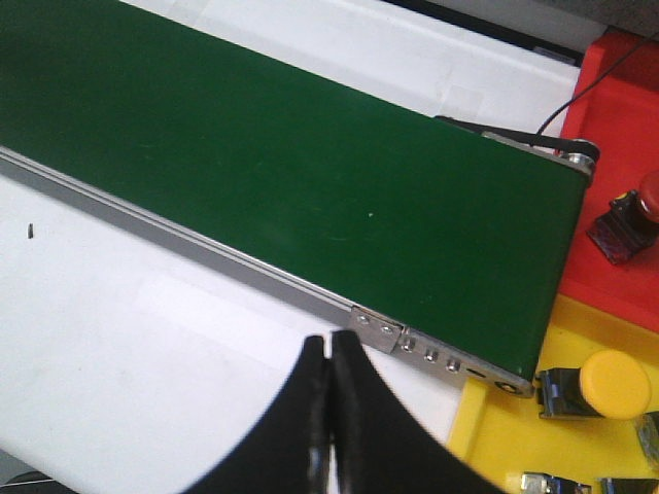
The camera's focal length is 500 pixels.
To bring the jaws onto the red tray at (618, 124) vertically in the wrist view, the gripper should travel 0.7cm up.
For the fingers to point right at the yellow button at (602, 386), the wrist-cam view says move down.
The left/right gap between the gripper fingers and the green conveyor belt at (289, 154) measures 2.7cm left.
For the jaws to point directly at the yellow tray at (494, 433), the camera frame direction is down.
The off-center distance of the red tray at (618, 124) from the gripper centerline is 25.2cm right.
The yellow tray at (494, 433) lies to the gripper's right.
The red button at (630, 220) lies roughly 31.4cm from the fingertips.
